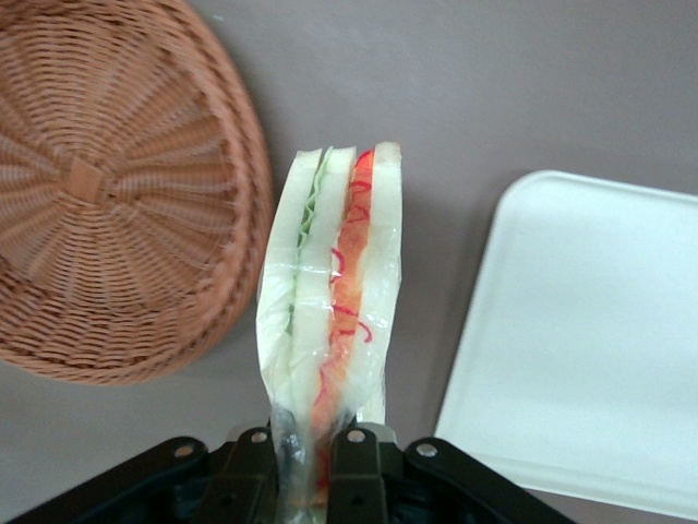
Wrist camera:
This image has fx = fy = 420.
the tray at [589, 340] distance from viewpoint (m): 0.332
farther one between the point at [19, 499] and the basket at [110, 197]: point at [19, 499]
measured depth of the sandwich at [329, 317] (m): 0.145
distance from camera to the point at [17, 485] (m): 0.427
